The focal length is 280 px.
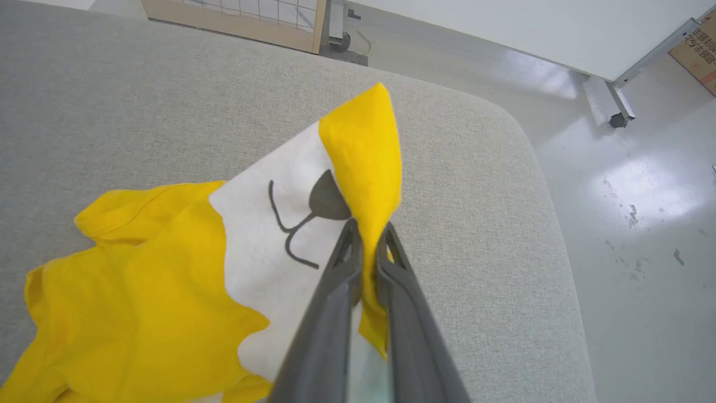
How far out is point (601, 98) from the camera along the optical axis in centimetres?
112.6

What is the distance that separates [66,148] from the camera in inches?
7.89

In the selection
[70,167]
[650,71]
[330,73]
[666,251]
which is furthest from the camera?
[650,71]

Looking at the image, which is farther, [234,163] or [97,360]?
[234,163]

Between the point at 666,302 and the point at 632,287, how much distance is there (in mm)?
146

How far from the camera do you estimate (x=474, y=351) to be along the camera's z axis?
223 millimetres

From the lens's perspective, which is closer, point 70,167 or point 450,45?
point 70,167

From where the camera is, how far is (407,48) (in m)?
0.960

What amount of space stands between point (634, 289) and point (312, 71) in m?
1.056

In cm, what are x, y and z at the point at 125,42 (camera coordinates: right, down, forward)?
(-23.1, -15.8, 26.4)

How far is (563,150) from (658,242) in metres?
0.426

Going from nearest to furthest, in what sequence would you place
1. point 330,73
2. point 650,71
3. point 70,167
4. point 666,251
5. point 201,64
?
1. point 70,167
2. point 201,64
3. point 330,73
4. point 666,251
5. point 650,71

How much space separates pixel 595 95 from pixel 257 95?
1.431 meters

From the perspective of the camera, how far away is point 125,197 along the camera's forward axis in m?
0.181

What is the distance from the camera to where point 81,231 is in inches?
6.82

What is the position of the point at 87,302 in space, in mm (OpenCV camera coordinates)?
(-143, 53, 140)

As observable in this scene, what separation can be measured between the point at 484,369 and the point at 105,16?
0.506 metres

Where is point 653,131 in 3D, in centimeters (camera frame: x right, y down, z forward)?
(126.0, -30.2, 112.7)

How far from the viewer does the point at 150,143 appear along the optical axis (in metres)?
0.220

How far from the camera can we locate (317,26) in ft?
2.473

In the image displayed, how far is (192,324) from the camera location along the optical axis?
12.7cm

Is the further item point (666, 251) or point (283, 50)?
point (666, 251)

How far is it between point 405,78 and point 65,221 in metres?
0.367
